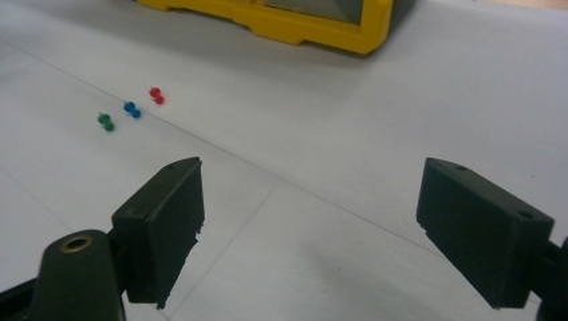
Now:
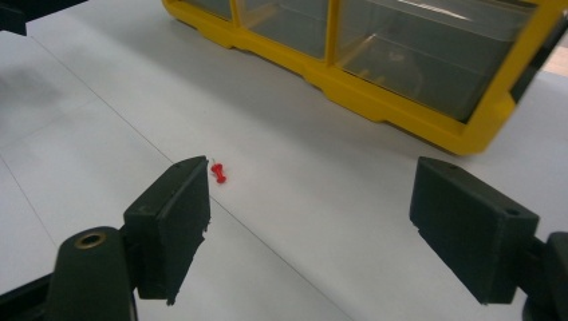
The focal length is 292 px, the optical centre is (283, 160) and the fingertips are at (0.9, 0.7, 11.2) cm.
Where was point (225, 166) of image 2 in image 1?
[164, 92]
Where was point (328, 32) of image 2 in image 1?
out of view
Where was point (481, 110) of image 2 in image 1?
[366, 4]
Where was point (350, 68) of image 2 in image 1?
[271, 3]
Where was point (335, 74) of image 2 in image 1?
[258, 8]
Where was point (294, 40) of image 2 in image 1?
out of view
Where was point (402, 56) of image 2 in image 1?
out of view
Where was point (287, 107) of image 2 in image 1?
[220, 46]
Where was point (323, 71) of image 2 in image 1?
[247, 8]
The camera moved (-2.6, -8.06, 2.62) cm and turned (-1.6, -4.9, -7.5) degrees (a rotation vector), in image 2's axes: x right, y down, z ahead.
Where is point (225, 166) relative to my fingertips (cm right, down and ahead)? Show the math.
In image 1: (164, 92)
Lens distortion: small
With the camera's turn undone = (164, 92) rotated by (1.6, 4.9, 7.5) degrees = (201, 72)
Parallax in y = 72 - 166 = -94 px
Pixels from centre = 72 - 160 = -88 px
Depth = (focal length * move down - pixels from centre * move ahead) / parallax = (292 * (-8.06) - (-88) * 2.62) / (-94) = (-2353.52 - (-230.56)) / (-94) = -2122.96 / (-94) = 22.6 cm
Right of the camera = (x - centre x) * depth / focal length = (225 - 283) * 22.6 / 292 = -4.5 cm
Down from the camera = (y - centre y) * depth / focal length = (166 - 160) * 22.6 / 292 = 0.5 cm
Offset = (right, down, depth) - fingertips = (-4.5, 0.5, 22.6) - (0.9, 0.7, 11.2) = (-5.4, -0.2, 11.4) cm
Would the fingertips close on that exact spot? no
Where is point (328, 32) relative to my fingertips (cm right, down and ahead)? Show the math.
In image 1: out of view, so can't triangulate
Estimated depth: about 23.0 cm
Right of the camera = (x - centre x) * depth / focal length = (328 - 283) * 23.0 / 292 = 3.5 cm
Down from the camera = (y - centre y) * depth / focal length = (32 - 160) * 23.0 / 292 = -10.1 cm
Offset = (right, down, depth) - fingertips = (3.5, -10.1, 23.0) - (0.9, 0.7, 11.2) = (2.6, -10.8, 11.8) cm
Would the fingertips close on that exact spot? no
